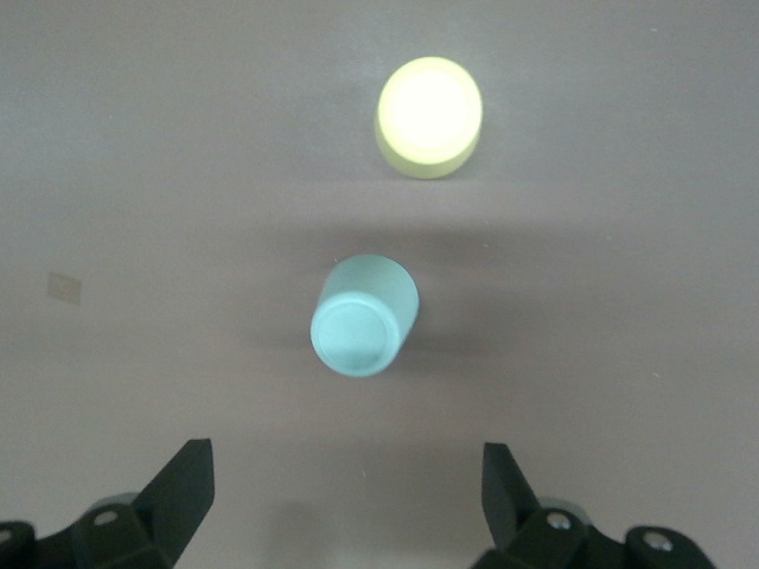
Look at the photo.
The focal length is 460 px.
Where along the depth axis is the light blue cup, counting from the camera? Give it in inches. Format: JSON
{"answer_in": 10.8}
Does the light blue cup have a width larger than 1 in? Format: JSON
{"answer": true}
